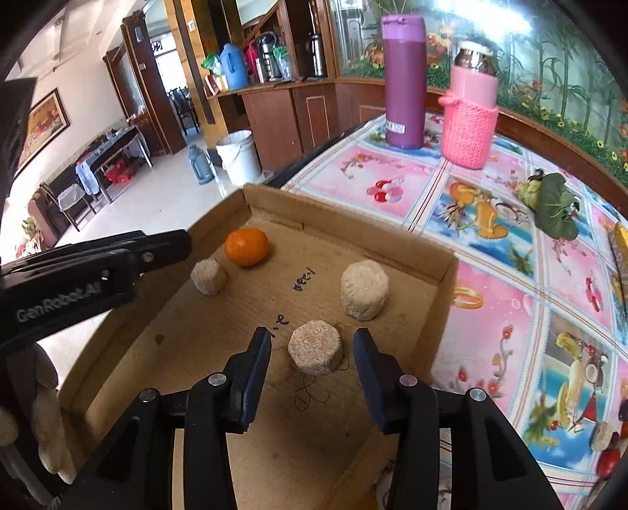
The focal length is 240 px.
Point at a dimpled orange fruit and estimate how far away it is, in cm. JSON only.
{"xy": [245, 245], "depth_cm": 18.2}
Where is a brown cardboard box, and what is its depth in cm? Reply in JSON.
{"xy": [321, 456], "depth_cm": 10.8}
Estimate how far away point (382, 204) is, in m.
0.237
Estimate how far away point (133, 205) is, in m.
2.035
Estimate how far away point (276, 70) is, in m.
1.158
